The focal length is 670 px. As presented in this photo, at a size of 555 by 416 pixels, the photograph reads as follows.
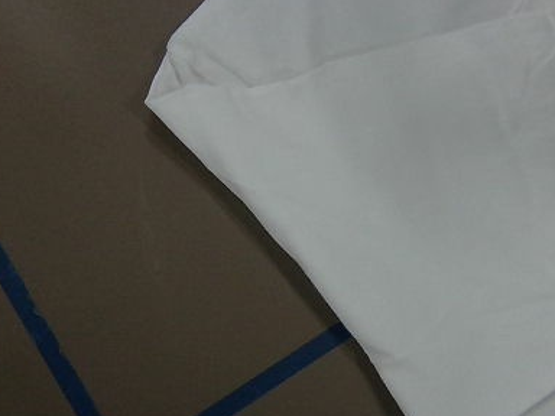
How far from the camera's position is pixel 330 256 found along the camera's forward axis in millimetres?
354

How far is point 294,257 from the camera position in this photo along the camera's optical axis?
13.94 inches

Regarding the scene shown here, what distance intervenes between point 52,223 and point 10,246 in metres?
0.024

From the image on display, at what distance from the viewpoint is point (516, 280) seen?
1.147 ft

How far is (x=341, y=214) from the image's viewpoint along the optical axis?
0.360 meters

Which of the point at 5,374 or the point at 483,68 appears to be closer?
the point at 5,374

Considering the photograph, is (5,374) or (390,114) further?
(390,114)

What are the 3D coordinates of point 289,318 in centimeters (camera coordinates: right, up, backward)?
(0.6, -5.8, -35.1)

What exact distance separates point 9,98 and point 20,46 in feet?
0.100

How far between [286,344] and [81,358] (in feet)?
0.340

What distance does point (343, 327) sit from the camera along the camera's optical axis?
34.9cm

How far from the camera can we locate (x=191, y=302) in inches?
13.86

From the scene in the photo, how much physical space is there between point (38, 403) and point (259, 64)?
212 millimetres

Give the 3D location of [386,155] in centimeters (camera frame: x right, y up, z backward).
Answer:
(6.0, 2.9, -36.8)

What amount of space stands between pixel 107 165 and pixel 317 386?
0.161 meters

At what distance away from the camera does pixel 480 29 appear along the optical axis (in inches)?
15.20

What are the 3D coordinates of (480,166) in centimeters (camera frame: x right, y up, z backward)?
(11.2, 2.3, -36.6)

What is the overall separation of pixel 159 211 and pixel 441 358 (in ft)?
0.547

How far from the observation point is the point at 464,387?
33.5cm

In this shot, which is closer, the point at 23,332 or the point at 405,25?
the point at 23,332

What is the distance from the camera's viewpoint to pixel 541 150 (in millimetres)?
367
